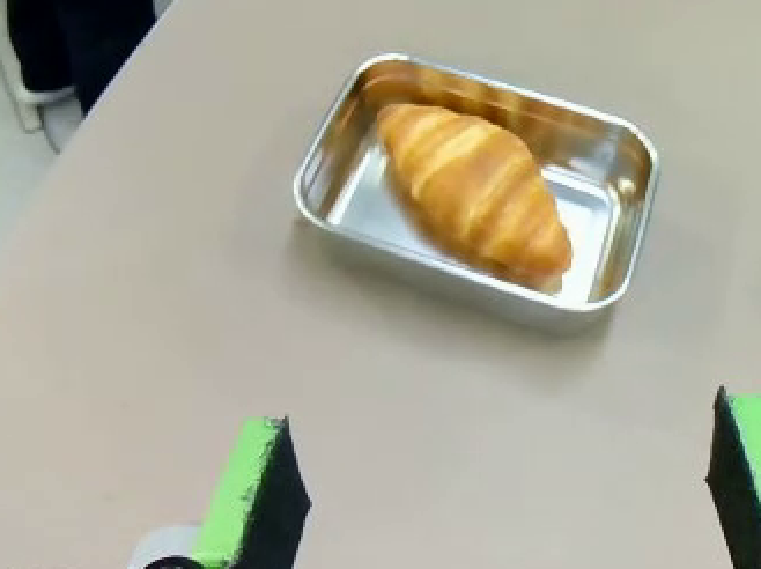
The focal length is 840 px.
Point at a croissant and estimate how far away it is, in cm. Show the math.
Position in the image: (470, 176)
Edge pixels: (419, 104), (542, 283)
Span in pixels = √((542 − 419)² + (283 − 104)²) = 217 px
True span ≈ 12.9 cm
Distance from the camera = focal length × true span ÷ span in pixels = 840 × 12.9 ÷ 217 = 49.9 cm
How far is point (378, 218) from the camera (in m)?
0.491
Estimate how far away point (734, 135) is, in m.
0.557
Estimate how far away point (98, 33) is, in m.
1.101
